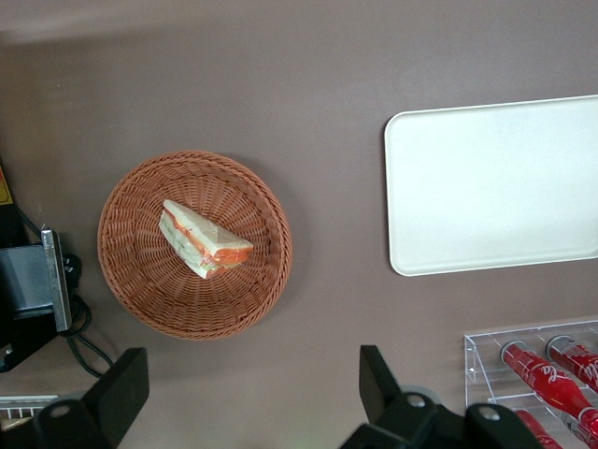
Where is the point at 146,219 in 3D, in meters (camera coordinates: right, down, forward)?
(-0.250, -0.016, 0.581)

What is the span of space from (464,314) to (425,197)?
22.3 cm

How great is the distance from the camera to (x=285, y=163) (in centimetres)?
58.1

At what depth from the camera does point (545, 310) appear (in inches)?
25.10

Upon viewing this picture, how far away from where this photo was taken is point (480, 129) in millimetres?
575

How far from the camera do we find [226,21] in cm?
53.9

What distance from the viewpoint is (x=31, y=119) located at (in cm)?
56.2

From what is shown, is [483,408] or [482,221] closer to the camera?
[483,408]

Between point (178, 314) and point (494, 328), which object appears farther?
point (494, 328)

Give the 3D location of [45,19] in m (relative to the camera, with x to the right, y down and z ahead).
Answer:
(-0.380, -0.311, 0.536)

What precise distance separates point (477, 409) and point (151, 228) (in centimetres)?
56.8

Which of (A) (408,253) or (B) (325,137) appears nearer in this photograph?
(B) (325,137)

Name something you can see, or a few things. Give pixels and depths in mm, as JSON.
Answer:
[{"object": "desk", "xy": [327, 84], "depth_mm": 559}, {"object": "basket", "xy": [140, 290], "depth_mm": 585}]

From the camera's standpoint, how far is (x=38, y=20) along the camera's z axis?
53.6cm

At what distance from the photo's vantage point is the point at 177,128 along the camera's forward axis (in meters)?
0.568

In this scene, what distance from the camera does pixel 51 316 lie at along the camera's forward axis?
57.4 cm

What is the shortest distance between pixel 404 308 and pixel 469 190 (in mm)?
227

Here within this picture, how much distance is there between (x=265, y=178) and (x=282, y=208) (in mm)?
55
